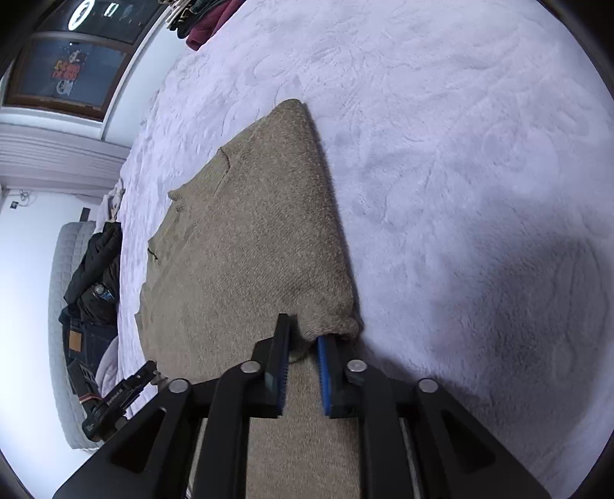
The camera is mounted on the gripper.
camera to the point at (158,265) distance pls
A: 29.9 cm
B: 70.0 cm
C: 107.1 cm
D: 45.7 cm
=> A
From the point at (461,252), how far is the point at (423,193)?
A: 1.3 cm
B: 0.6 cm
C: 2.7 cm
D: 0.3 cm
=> C
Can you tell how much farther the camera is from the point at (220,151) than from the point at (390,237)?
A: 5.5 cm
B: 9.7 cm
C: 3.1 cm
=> B
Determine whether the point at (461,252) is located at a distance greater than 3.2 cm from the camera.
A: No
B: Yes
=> B
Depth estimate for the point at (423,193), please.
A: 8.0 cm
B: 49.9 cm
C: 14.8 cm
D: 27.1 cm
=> A
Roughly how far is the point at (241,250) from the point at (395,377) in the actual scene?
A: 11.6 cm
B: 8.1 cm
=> A
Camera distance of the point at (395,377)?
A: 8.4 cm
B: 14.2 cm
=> A
